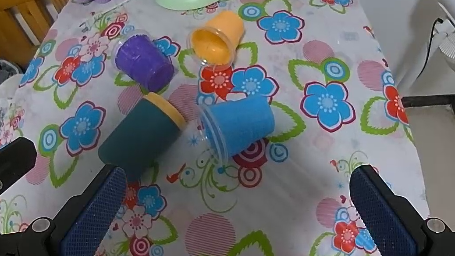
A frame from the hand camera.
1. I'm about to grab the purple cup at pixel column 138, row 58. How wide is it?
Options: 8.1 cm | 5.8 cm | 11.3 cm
5.8 cm
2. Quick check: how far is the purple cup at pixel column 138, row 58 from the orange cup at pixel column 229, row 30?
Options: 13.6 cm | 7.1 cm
13.6 cm
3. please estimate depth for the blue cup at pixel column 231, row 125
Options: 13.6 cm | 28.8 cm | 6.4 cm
28.8 cm
